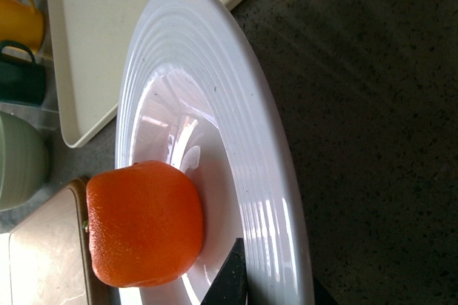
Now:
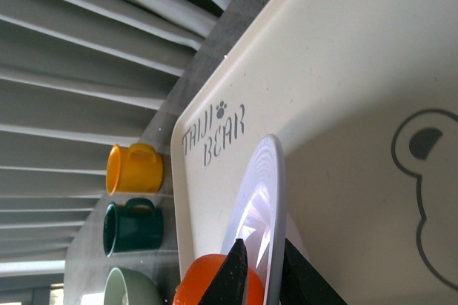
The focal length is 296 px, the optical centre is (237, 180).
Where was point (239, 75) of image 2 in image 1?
out of view
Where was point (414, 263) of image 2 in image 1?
out of view
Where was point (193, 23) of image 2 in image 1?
out of view
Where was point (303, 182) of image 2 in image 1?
out of view
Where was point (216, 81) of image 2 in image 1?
out of view
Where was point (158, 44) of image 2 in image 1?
out of view
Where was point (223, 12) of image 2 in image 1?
out of view
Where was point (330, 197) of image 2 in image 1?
out of view
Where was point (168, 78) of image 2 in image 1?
out of view
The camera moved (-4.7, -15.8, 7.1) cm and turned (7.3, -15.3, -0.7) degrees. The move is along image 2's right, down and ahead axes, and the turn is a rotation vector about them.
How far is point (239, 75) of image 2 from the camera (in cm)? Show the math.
Match in image 1: out of view, so can't triangulate
Depth ≈ 29.4 cm
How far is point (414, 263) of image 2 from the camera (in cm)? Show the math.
Match in image 1: out of view, so can't triangulate
Depth ≈ 14.2 cm
